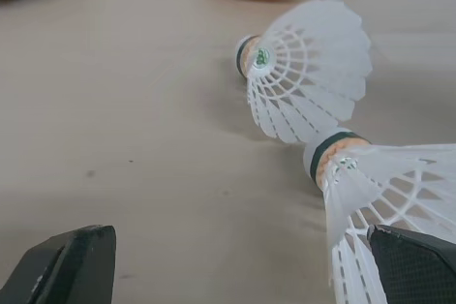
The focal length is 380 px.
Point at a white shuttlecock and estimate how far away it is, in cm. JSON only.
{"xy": [306, 70], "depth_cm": 18.7}
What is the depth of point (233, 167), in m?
0.176
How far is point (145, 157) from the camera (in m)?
0.181
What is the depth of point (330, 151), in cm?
13.9
